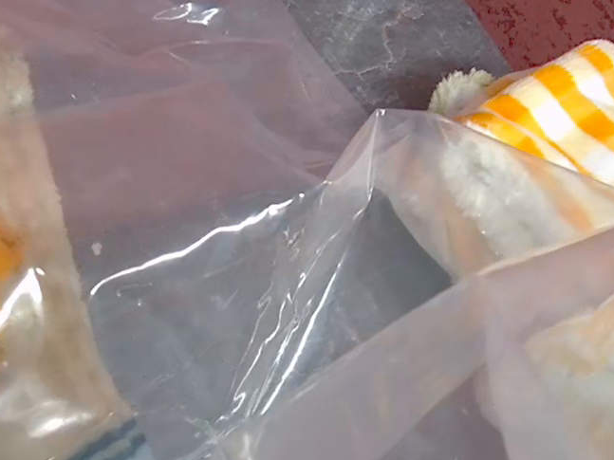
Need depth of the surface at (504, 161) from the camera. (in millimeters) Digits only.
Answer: 376
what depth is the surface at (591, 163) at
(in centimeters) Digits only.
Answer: 37.8
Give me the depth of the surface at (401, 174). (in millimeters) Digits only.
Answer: 407
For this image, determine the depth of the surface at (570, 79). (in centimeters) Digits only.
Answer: 40.5
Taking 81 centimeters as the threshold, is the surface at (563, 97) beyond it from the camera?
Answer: no
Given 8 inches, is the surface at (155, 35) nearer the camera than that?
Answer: no
